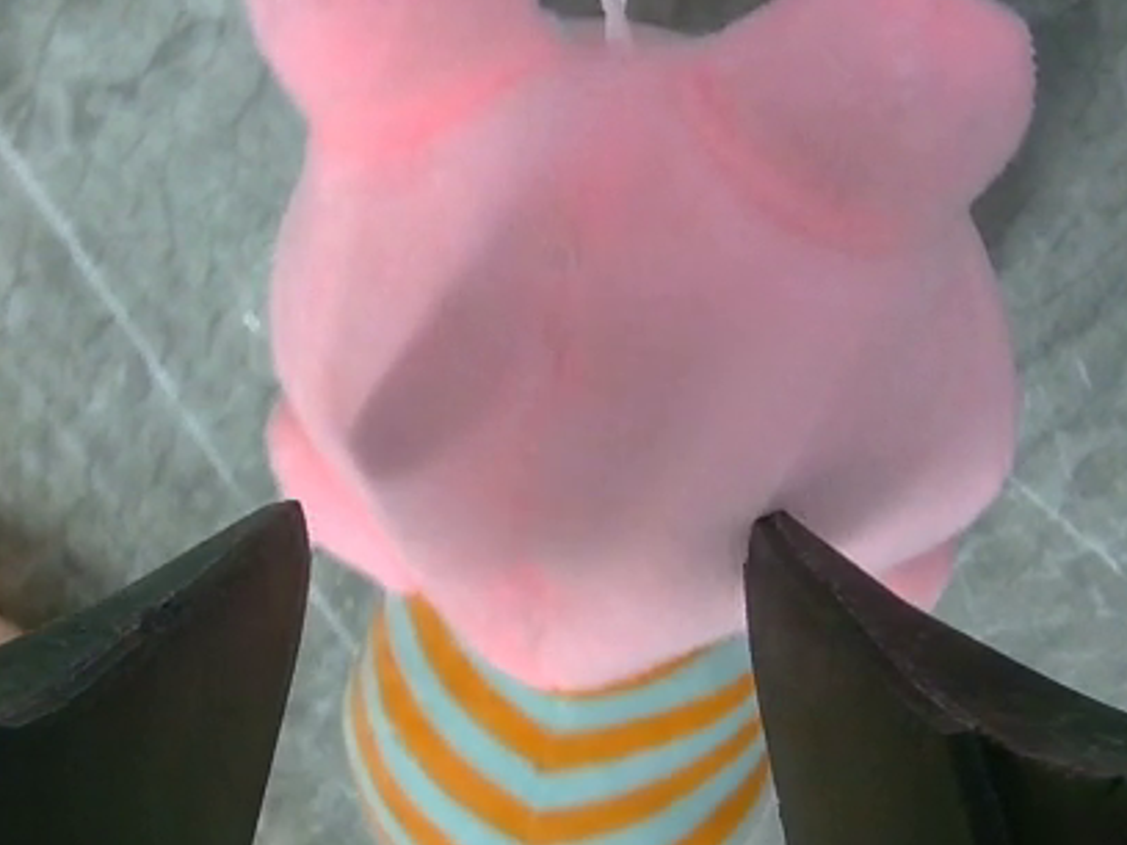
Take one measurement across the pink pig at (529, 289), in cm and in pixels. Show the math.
Actual size ≈ 10.1 cm
Opposite edges: (275, 276), (1001, 314)
Size in the image = √((1001 - 275)² + (314 - 276)²) = 727 px
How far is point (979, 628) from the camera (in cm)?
23.6
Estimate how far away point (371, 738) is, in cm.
21.2
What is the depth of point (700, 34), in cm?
19.1
